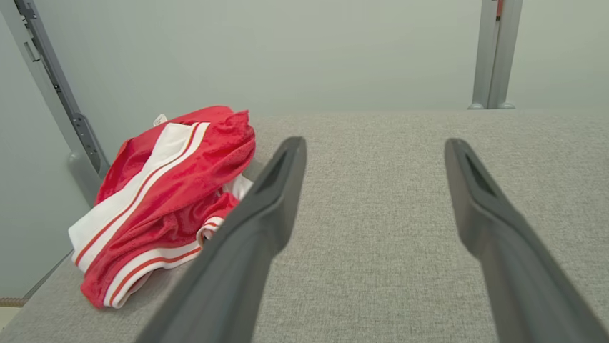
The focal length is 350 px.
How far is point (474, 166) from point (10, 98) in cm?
76.1

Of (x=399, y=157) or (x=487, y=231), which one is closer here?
(x=487, y=231)

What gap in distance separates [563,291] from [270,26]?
757 mm

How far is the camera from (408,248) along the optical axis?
26.7cm

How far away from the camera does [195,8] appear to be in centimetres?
74.3

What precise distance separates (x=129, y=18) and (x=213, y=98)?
0.788 ft

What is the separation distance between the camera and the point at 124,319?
27.4cm

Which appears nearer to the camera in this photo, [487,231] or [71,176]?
[487,231]

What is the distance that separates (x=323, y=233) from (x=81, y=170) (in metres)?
0.653

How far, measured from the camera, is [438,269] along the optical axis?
0.813 feet

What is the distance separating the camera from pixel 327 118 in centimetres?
47.6

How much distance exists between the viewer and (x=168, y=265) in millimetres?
298

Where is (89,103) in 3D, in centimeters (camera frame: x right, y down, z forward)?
(-52.7, -17.1, 93.9)

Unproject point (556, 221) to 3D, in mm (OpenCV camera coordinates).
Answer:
(202, 42, 257)

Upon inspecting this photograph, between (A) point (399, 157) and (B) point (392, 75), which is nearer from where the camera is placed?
(A) point (399, 157)

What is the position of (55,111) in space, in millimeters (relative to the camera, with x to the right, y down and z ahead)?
(-461, -115, 714)

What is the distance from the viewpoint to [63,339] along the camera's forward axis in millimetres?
273

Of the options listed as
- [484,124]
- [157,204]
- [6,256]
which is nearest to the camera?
[157,204]

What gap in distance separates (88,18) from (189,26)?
23.1cm

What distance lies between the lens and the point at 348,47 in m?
0.718

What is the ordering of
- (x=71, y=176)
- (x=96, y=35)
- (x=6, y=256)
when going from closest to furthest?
(x=6, y=256) < (x=71, y=176) < (x=96, y=35)

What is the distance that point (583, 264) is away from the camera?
0.736 feet

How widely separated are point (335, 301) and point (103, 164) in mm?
952
